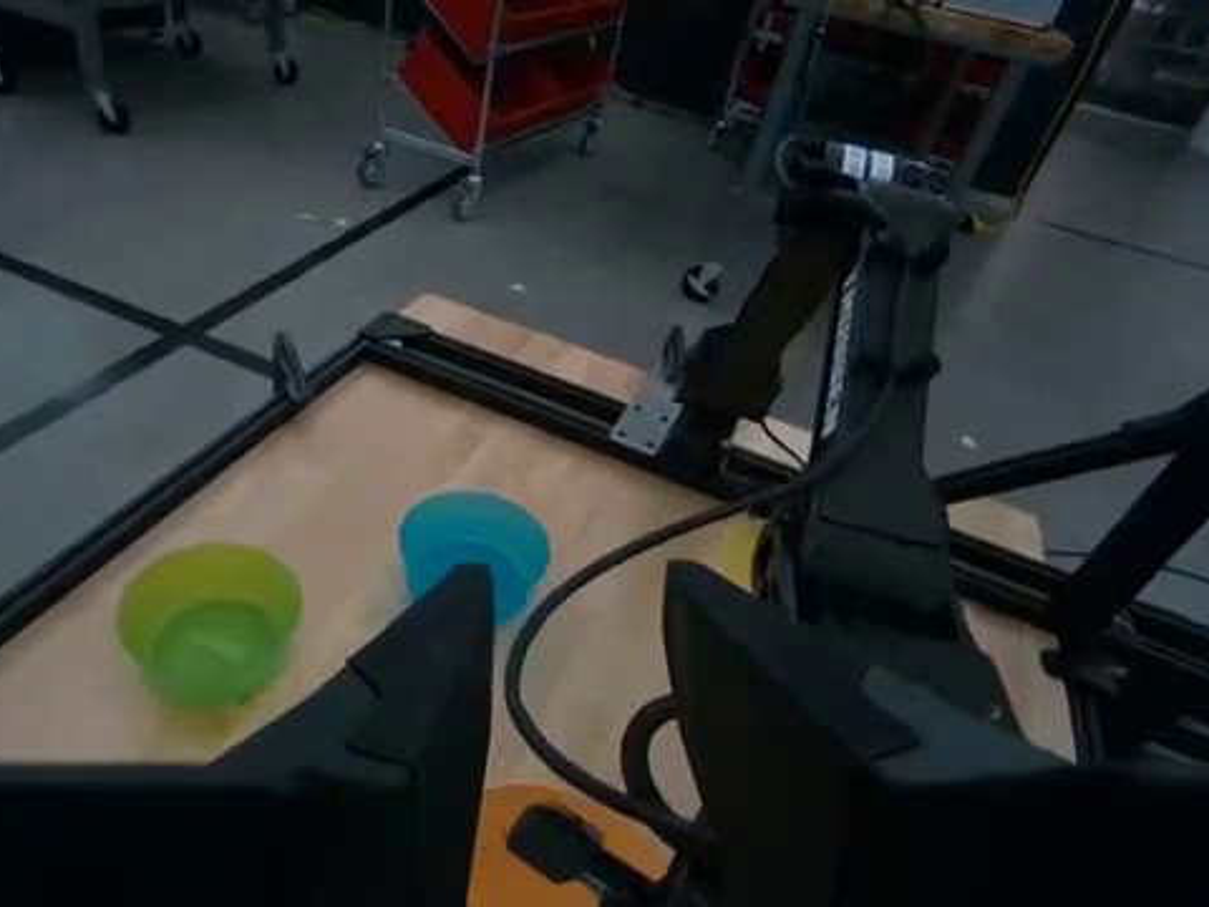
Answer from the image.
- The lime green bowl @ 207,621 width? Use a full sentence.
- The span of the lime green bowl @ 207,621 from edge to edge is 117 millimeters.
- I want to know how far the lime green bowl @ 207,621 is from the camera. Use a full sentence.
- In this image, the depth of the lime green bowl @ 207,621 is roughly 592 millimeters.
